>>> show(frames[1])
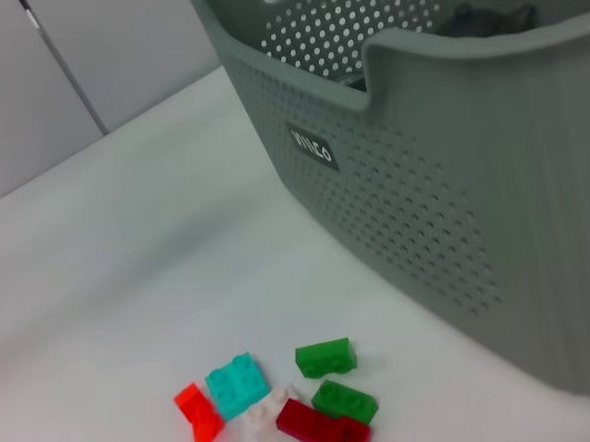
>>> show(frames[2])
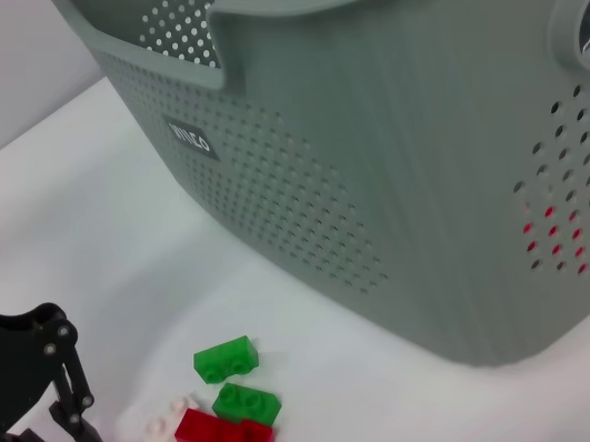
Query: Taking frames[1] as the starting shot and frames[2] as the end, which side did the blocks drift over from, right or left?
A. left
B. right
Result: B.
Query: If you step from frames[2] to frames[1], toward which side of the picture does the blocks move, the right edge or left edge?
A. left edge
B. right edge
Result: B.
